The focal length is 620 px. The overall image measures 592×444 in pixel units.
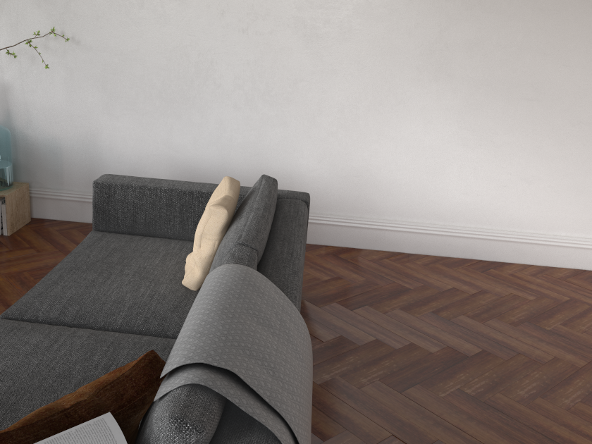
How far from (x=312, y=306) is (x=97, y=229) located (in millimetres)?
1330

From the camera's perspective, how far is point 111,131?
14.9ft

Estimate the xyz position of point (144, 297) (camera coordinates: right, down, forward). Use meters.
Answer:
(-0.67, 0.33, 2.74)

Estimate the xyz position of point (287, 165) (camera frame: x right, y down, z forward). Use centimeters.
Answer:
(-6, -41, 455)

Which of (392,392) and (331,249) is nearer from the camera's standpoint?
(392,392)

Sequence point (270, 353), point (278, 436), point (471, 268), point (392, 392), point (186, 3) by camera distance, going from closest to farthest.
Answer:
point (278, 436) < point (270, 353) < point (392, 392) < point (186, 3) < point (471, 268)

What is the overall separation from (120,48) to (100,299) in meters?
2.30

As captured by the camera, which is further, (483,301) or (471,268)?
(471,268)

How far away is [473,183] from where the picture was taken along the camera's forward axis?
4.54 m

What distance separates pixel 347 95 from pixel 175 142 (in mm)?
1290

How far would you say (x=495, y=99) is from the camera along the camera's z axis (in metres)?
4.35

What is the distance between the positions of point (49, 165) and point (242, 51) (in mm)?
1685

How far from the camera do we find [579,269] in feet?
15.3

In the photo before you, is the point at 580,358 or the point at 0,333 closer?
the point at 0,333

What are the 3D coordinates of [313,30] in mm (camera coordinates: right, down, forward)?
(117, -1301, 4253)

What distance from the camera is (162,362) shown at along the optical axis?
1593mm

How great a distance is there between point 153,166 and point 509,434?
3038mm

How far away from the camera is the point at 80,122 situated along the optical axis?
14.8 ft

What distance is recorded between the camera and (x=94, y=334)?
242 centimetres

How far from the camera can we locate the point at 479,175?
4520 mm

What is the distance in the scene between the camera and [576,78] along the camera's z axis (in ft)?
14.1

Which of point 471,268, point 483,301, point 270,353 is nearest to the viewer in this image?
point 270,353

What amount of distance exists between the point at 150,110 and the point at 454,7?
7.24 feet
